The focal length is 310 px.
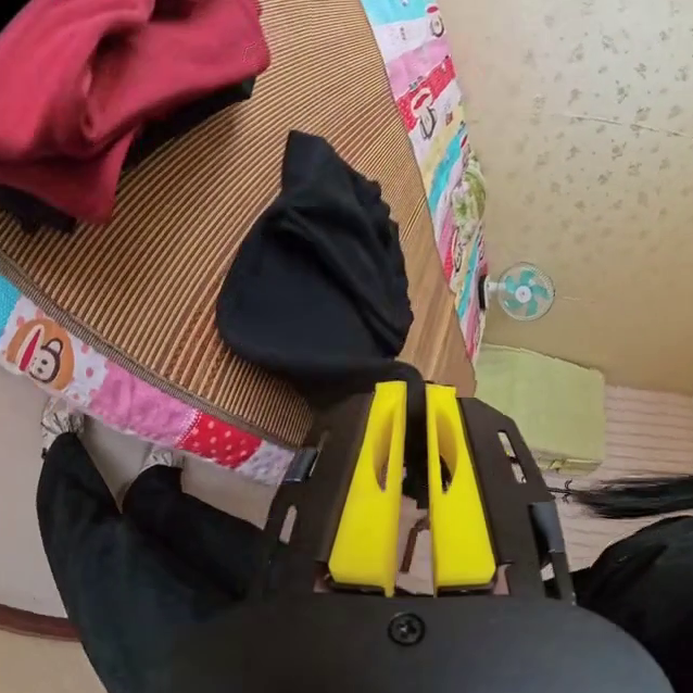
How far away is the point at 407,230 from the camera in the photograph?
2.537 feet

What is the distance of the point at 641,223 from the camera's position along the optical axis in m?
1.069

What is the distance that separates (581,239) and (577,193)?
0.312 metres

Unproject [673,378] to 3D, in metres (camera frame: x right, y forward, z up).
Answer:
(2.972, 1.720, -0.177)

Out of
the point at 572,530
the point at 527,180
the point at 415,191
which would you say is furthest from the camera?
the point at 572,530

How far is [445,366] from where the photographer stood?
1.183 metres

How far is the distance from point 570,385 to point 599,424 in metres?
0.441

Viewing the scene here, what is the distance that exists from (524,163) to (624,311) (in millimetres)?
1314

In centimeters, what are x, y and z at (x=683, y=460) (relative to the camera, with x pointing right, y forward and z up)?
(306.3, 150.8, -96.0)

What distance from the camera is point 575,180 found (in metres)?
1.134

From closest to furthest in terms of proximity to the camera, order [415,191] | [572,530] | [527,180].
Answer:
[415,191]
[527,180]
[572,530]

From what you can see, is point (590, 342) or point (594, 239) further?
point (590, 342)

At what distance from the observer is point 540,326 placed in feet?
6.878

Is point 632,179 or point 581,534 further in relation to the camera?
point 581,534

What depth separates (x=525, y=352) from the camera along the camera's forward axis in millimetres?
2408

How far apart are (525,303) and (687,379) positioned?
2094 millimetres

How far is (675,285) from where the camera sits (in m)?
1.170

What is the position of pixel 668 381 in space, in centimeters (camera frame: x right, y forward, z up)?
(297.9, 178.7, -21.7)

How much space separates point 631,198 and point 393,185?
1.387 m

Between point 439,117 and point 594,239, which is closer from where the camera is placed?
point 439,117

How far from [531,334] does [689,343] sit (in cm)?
138.2

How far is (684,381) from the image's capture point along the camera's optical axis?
5.423 ft

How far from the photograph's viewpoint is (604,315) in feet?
5.554
